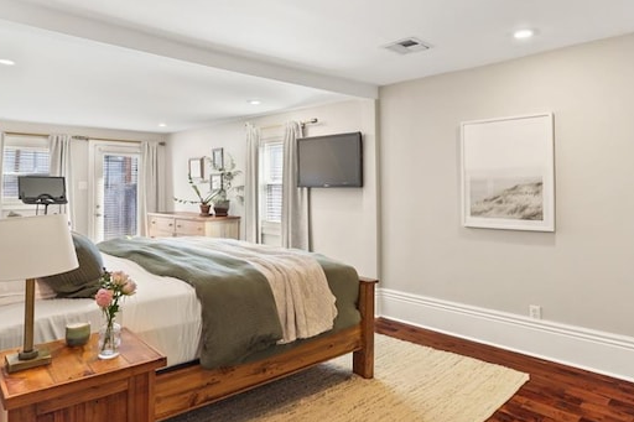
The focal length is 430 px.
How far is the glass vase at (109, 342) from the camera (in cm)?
173.0
